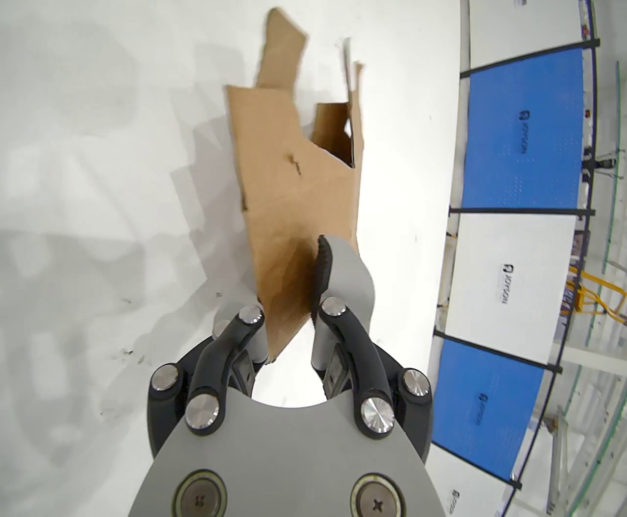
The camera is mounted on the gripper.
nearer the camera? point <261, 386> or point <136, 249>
point <136, 249>

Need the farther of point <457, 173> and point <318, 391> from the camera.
point <457, 173>

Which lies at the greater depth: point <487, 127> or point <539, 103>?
point <487, 127>

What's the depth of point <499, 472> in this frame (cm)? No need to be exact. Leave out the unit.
234

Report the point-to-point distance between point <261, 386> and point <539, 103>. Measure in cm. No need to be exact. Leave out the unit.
319

